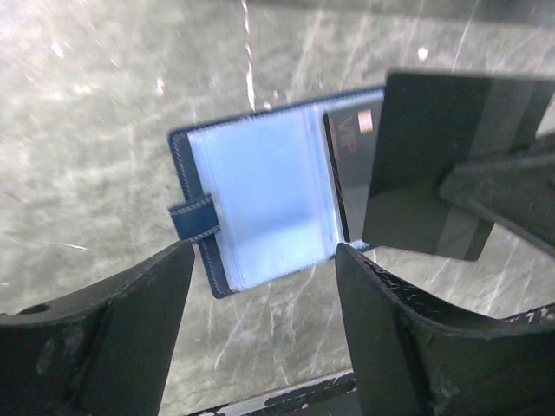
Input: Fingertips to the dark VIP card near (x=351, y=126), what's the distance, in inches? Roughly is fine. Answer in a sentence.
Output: The straight-line distance between the gripper tips and the dark VIP card near (x=351, y=126) is 4 in.
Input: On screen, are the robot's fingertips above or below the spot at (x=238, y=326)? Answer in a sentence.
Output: The robot's fingertips appear above the spot at (x=238, y=326) in the image.
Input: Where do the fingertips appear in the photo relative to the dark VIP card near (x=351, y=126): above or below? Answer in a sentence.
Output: The fingertips appear below the dark VIP card near (x=351, y=126) in the photo.
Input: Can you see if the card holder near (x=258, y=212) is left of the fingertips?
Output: yes
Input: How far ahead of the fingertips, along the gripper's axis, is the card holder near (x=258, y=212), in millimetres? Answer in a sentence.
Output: Counting only the direction the gripper points, the card holder near (x=258, y=212) is ahead of the jaw tips by 45 mm.
